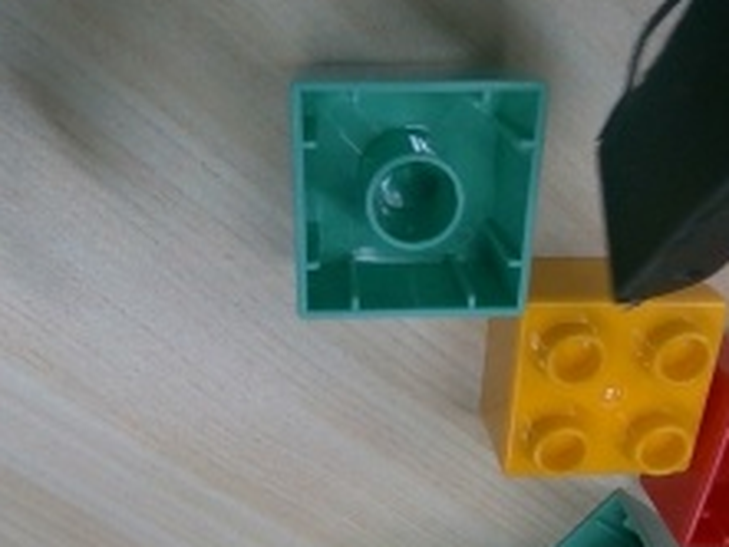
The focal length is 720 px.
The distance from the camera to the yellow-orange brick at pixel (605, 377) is 110 mm.
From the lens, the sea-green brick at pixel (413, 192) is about 114 mm away.
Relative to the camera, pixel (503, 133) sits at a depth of 106 mm.
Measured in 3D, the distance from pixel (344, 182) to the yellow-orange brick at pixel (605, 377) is 50 mm.
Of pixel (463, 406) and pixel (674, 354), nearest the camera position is pixel (674, 354).
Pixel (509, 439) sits 114 mm from the camera.
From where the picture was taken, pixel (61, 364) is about 126 mm away.
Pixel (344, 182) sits 113 mm from the camera.
